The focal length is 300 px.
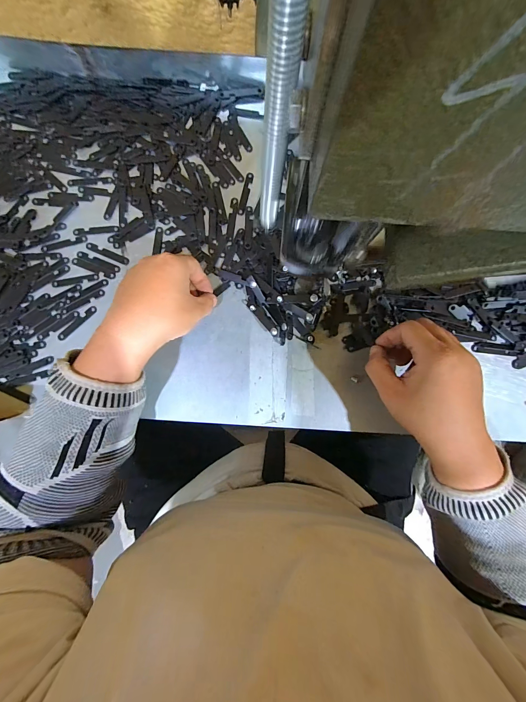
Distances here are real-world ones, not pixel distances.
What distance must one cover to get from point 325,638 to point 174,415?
0.22m

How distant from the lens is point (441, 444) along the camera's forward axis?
0.24 m

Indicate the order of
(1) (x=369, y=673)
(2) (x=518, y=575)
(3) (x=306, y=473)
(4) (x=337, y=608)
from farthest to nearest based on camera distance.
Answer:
(3) (x=306, y=473), (2) (x=518, y=575), (4) (x=337, y=608), (1) (x=369, y=673)

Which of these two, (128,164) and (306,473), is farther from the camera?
(306,473)

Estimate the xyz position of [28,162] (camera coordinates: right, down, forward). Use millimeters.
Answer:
(-273, -219, 347)

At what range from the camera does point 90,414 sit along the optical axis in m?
0.23

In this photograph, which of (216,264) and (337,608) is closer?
(337,608)

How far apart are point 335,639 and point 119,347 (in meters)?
0.26

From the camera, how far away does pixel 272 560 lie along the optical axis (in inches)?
9.68

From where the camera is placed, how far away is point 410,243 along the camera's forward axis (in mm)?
174

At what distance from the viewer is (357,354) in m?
0.34

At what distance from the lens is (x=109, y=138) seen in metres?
0.35

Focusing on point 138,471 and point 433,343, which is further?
point 138,471

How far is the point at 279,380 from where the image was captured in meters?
0.33

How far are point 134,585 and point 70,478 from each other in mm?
95

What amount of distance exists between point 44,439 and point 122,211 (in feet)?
0.83

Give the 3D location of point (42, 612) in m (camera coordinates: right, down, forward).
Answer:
(-0.151, 0.178, 0.203)

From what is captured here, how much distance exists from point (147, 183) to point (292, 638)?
1.445ft

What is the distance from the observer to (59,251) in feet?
1.11

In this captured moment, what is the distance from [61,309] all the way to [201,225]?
0.600 feet

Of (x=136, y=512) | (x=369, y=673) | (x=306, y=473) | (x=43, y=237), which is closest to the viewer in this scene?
(x=369, y=673)

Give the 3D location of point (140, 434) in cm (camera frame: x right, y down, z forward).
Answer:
(-20.9, 14.3, 51.0)

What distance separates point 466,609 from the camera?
0.23 meters
